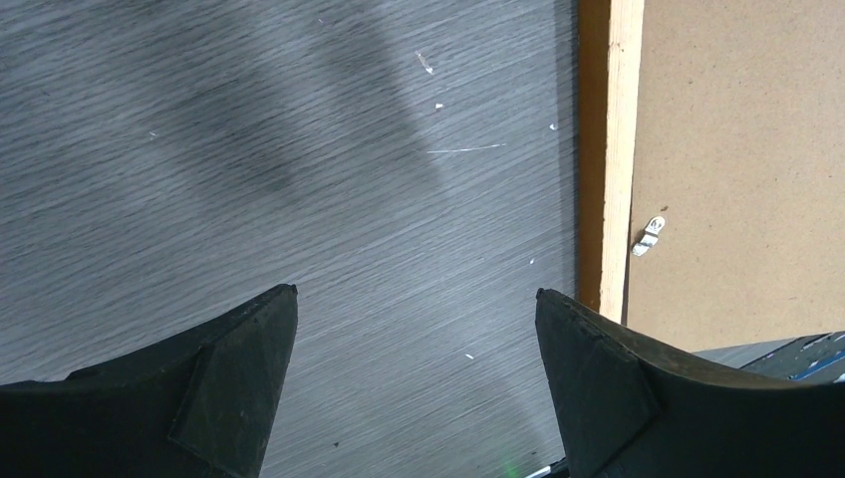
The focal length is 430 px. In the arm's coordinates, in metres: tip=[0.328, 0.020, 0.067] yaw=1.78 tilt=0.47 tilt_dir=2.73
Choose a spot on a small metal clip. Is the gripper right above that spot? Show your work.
Small metal clip: at (647, 243)
Spot straight below the gripper: (383, 227)
Offset right in the image ≈ 0.151 m
Offset up in the image ≈ -0.031 m
Image right, in the arm's axes = (cos(yaw), sin(yaw)) = (cos(1.78), sin(1.78)) = (-0.208, 0.978)
Image up, in the arm's axes = (-sin(yaw), cos(yaw)) = (-0.978, -0.208)
Move = offset right * image right + offset up * image up = 0.151 * (-0.208, 0.978) + (-0.031) * (-0.978, -0.208) = (-0.001, 0.154) m
Target = tip + move = (0.328, 0.020) + (-0.001, 0.154) = (0.327, 0.174) m
Length of the move = sqrt((-0.001)^2 + 0.154^2) = 0.154 m
Lined up (within 0.02 m)? 0.154 >= 0.02, so no
